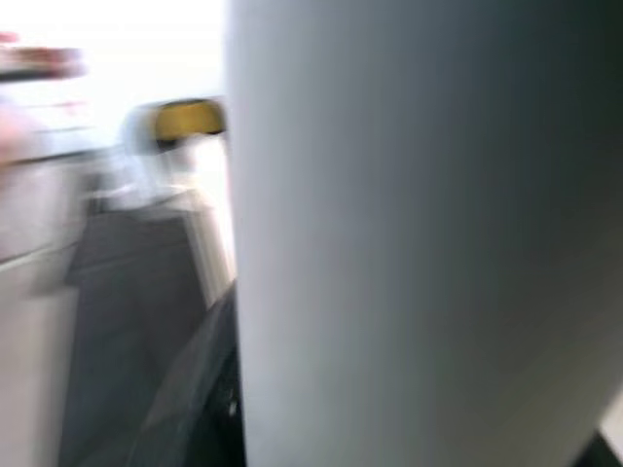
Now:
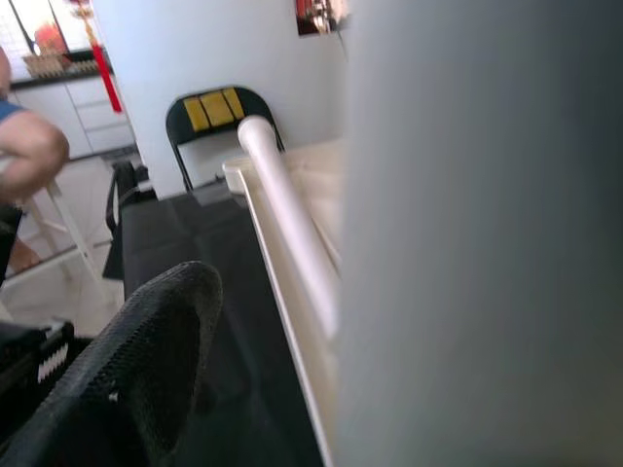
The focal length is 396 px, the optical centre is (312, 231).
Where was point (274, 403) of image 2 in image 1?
hidden
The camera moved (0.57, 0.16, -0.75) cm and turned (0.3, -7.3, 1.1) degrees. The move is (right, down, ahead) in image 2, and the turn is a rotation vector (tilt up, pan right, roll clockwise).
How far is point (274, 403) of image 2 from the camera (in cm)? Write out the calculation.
In image 1: hidden, so can't triangulate
Depth ~ 24.5 cm
